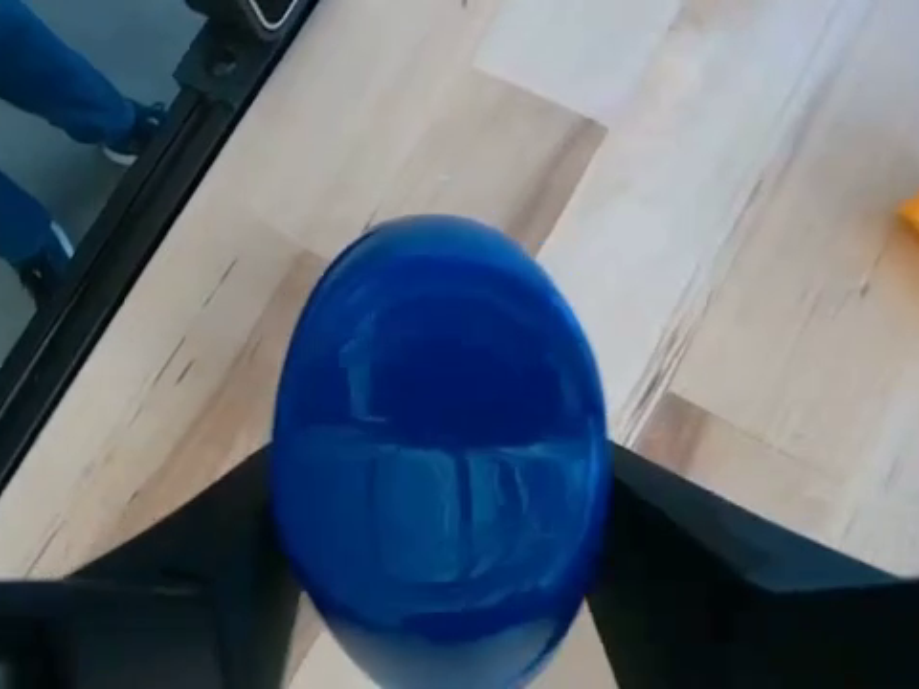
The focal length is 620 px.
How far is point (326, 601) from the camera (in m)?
0.075
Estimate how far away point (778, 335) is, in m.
0.148
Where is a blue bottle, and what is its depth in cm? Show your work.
Position in the image: (443, 471)
Edges: (272, 452), (607, 452)
Span in pixels = 607 − 272 = 335 px
Physical span ≈ 4.2 cm
Depth = focal length × physical span / span in pixels = 620 × 4.2 / 335 = 7.8 cm
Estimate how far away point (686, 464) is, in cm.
14.5
